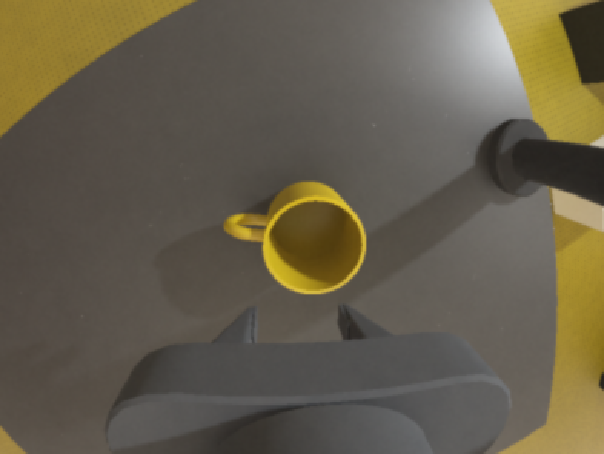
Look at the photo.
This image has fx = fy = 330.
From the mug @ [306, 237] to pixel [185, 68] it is 0.21 m.
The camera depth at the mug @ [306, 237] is 0.34 m.
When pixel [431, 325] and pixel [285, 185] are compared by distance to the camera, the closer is pixel [285, 185].
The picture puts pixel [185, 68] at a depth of 0.29 m.
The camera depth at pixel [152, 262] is 0.34 m.
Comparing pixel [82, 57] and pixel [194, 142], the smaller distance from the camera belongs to pixel [194, 142].
